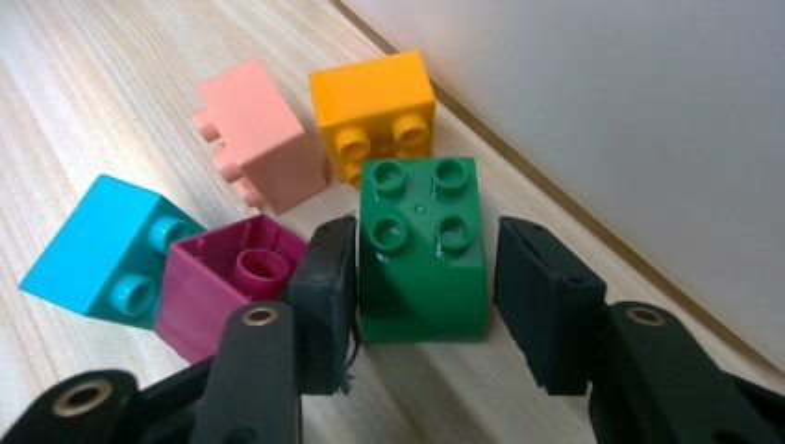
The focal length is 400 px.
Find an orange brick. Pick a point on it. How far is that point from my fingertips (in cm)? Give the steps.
Where the fingertips would meet: at (423, 245), depth ~ 11.2 cm
Orange brick: at (371, 102), depth ~ 10.4 cm
Ahead = object depth - fingertip depth = 10.4 - 11.2 = -0.8 cm
Right of the fingertips ~ -1.4 cm
Down from the fingertips ~ -3.7 cm
Total distance = sqrt(ahead**2 + right**2 + down**2) = sqrt((-0.8)**2 + (-1.4)**2 + (-3.7)**2) = 4.0 cm
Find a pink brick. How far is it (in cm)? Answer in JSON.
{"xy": [258, 139], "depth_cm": 10.2}
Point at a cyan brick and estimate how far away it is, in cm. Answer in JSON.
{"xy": [102, 250], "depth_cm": 9.3}
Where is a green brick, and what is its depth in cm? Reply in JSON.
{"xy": [421, 230], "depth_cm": 9.6}
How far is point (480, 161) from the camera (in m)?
0.131
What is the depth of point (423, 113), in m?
0.106
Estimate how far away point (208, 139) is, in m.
0.112
